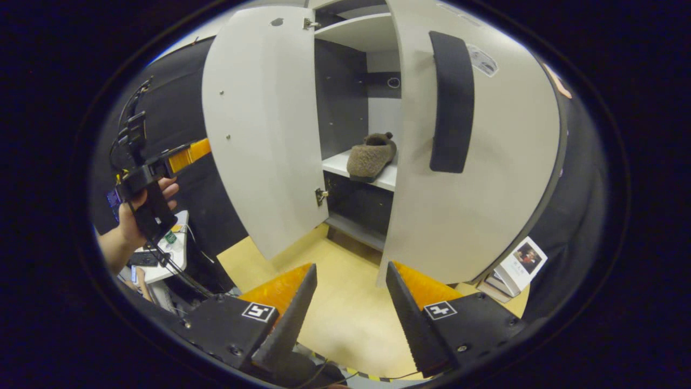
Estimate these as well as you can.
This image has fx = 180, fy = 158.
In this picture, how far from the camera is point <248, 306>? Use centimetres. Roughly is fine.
around 6 cm
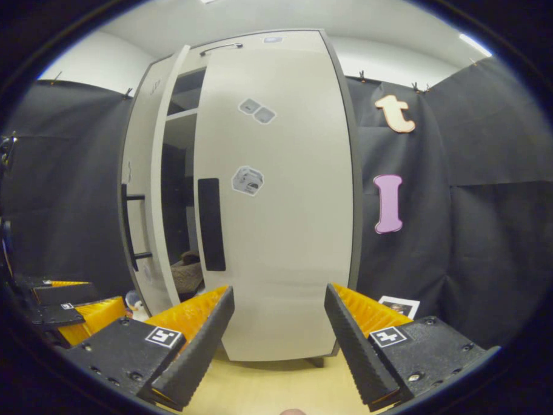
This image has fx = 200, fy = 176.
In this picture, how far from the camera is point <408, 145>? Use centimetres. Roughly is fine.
around 66 cm
